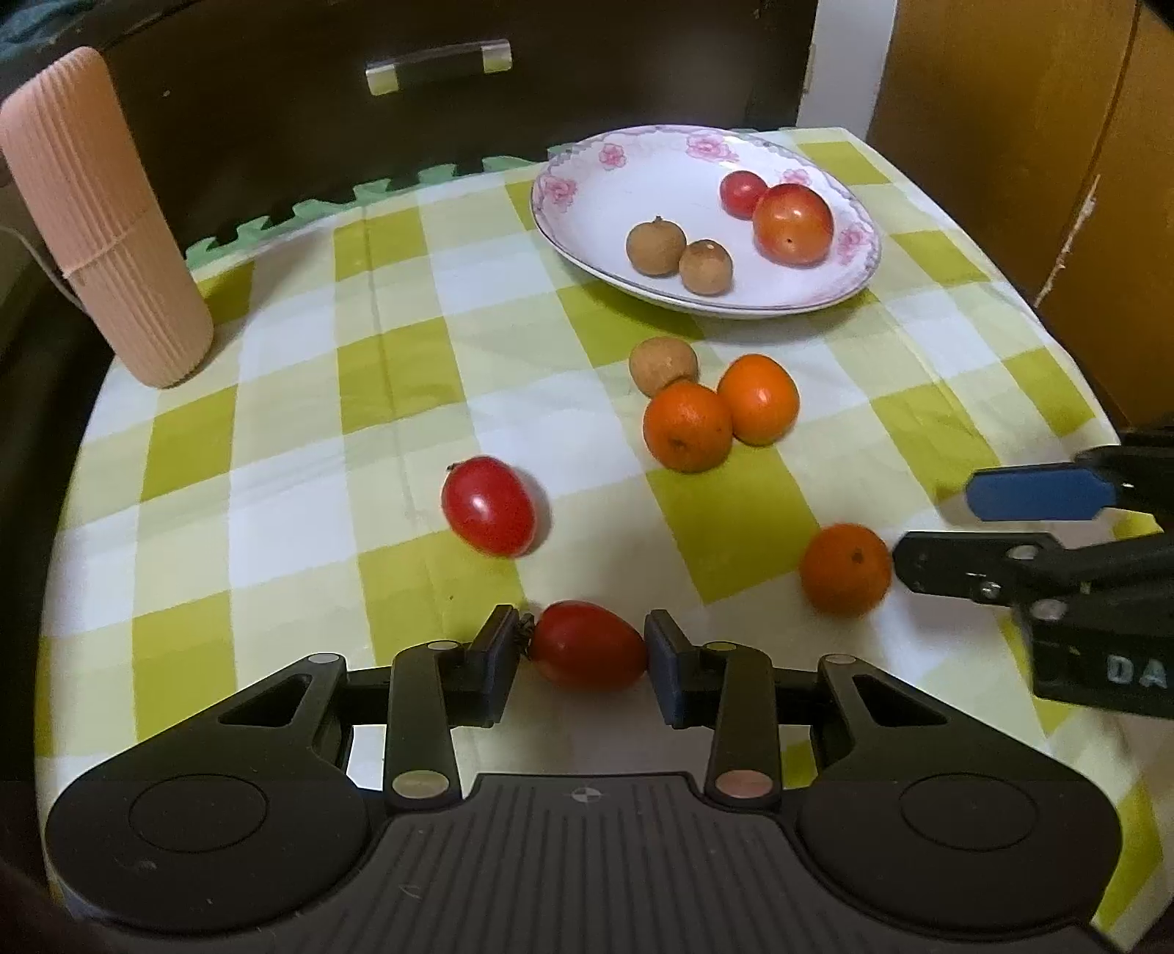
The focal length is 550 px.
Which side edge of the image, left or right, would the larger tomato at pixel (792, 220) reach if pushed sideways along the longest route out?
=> left
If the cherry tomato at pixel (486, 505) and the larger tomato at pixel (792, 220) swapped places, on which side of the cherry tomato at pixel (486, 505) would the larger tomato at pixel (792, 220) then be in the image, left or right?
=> left
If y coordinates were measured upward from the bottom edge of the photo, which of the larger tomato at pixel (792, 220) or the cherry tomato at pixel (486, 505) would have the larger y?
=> the larger tomato
